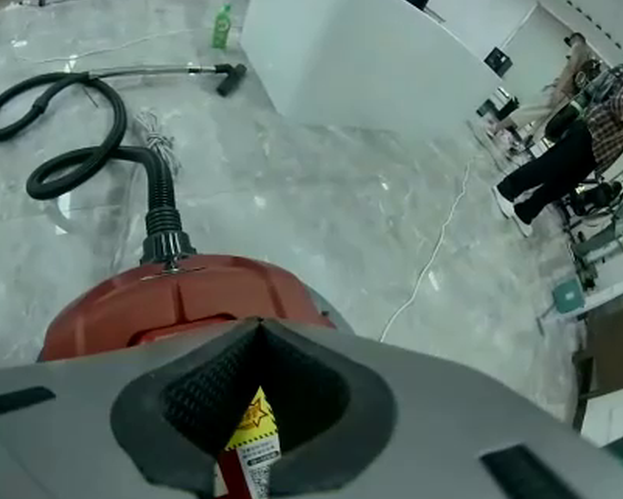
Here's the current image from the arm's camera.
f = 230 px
the spot at pixel (121, 31) / the spot at pixel (434, 302) distance (cm) = 192.9
camera range to the spot at pixel (358, 230) (cm) = 78.5
less depth (the spot at pixel (121, 31) vs the spot at pixel (58, 132)) = spot at pixel (58, 132)
depth of the spot at pixel (434, 302) (cm) = 83.6
the spot at pixel (345, 52) distance from viewpoint (cm) = 62.4
camera range to the spot at pixel (325, 291) (cm) = 65.2
the spot at pixel (328, 41) depth (from camera) (cm) = 56.8
3D dist the spot at pixel (58, 132) to the spot at pixel (358, 230) (cm) = 103.7
